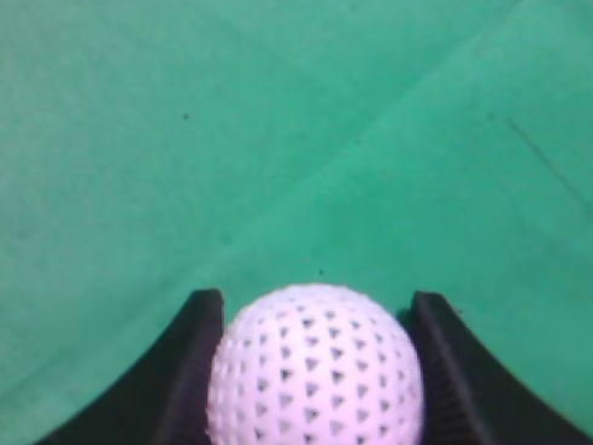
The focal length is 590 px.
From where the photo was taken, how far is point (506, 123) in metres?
0.115

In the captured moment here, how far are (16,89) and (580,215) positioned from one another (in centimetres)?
11.4

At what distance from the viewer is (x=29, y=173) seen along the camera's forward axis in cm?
11.9

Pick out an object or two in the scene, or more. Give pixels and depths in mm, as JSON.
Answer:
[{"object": "ball", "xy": [316, 392], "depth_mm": 90}]

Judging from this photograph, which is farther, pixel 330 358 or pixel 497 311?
pixel 497 311

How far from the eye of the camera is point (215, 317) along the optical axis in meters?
0.106

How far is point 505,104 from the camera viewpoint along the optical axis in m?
0.114

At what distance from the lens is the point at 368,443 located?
0.090m

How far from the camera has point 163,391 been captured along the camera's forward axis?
0.274 ft

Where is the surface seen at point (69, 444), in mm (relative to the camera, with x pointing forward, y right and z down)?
(71, -26, 25)

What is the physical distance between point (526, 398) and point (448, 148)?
0.169 ft

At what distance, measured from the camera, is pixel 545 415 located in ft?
0.257

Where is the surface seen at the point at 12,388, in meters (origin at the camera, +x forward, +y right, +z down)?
(0.128, -0.059, 0.034)

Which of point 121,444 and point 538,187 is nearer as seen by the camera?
point 121,444

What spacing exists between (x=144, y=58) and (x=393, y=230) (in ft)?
0.196

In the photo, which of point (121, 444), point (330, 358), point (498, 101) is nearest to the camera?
point (121, 444)

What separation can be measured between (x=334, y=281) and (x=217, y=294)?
2.4 centimetres

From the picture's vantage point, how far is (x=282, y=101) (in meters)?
0.115
